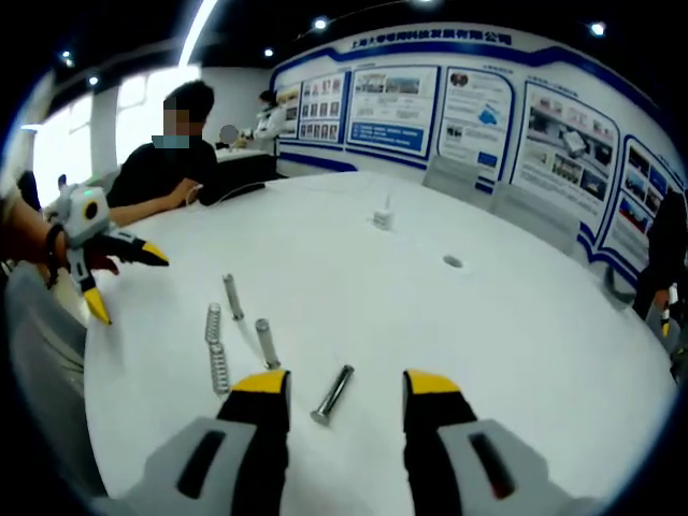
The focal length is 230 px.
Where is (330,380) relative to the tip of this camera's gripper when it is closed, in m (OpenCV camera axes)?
(-0.020, 0.042, 0.060)

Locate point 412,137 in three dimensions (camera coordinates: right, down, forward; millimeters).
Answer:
(675, -1347, 2024)

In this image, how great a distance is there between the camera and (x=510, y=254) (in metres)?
0.466

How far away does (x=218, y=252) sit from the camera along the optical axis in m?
0.341

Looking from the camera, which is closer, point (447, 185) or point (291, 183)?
point (291, 183)

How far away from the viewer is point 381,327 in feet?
0.809

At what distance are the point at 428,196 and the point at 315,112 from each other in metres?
3.029

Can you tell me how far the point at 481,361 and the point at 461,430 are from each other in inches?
7.91

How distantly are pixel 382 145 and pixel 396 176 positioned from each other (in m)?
0.413

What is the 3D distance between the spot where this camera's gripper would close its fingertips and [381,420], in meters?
0.077

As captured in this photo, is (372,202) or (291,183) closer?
(372,202)

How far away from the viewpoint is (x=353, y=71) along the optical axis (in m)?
2.113

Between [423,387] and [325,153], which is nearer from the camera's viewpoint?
[423,387]

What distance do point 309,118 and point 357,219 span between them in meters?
3.432

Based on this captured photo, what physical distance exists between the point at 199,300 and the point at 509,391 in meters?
0.384

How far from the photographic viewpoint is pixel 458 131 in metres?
1.652

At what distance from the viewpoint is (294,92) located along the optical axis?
304.2 cm

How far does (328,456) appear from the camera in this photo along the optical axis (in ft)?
0.409

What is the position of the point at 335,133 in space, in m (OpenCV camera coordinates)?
(-0.166, -1.837, 2.765)

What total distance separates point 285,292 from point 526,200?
0.956 metres

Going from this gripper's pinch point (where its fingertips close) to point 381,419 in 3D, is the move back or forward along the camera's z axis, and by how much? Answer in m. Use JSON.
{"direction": "forward", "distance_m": 0.030}

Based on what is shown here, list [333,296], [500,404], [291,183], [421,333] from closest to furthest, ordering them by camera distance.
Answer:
[500,404] → [421,333] → [333,296] → [291,183]

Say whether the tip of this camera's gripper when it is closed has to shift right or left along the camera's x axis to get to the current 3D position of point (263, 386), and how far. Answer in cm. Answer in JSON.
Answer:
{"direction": "left", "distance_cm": 4.1}

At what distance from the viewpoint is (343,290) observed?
0.294 metres

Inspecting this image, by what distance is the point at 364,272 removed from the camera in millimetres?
334

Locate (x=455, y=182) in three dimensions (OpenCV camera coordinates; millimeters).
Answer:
(915, -711, 1678)

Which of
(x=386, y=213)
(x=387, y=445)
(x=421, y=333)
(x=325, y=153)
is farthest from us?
(x=325, y=153)
